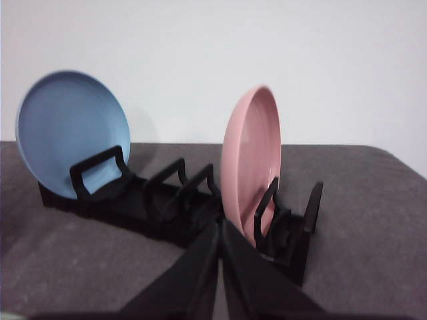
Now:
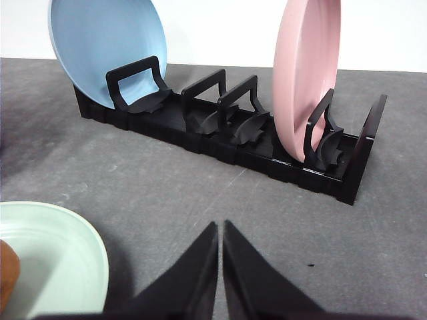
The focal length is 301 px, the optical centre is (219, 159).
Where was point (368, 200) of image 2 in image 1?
[315, 281]
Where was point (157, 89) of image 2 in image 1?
[120, 174]
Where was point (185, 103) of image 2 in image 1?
[145, 194]
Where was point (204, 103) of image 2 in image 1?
[165, 187]
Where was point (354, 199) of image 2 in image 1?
[302, 282]
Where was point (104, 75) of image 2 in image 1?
[68, 168]
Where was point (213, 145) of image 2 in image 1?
[172, 232]
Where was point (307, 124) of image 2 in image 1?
[255, 215]
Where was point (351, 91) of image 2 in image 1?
[299, 166]
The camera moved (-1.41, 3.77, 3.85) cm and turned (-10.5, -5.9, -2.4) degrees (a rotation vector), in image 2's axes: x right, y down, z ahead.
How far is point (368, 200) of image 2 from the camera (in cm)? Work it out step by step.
Match in image 1: (315, 281)
Lens distortion: small
Without the rotation = (315, 281) rotated by (10.5, 5.9, 2.4) degrees = (340, 228)
Disparity in x = 340 - 368 = -28 px
Pixels from centre = 340 - 219 = 121 px
Depth = (focal length * move right - pixels from centre * move ahead) / disparity = (301 * (-1.41) - 121 * 3.85) / (-28) = (-424.41 - 465.85) / (-28) = -890.26 / (-28) = 31.8 cm
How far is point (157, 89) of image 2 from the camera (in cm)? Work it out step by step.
Match in image 1: (120, 174)
Lens distortion: small
Without the rotation = (120, 174) rotated by (10.5, 5.9, 2.4) degrees = (153, 115)
Disparity in y = 115 - 89 = 26 px
Pixels from centre = 115 - 159 = -44 px
Depth = (focal length * move down - pixels from centre * move ahead) / disparity = (301 * 3.77 - (-44) * 3.85) / 26 = (1134.77 - (-169.4)) / 26 = 1304.17 / 26 = 50.2 cm
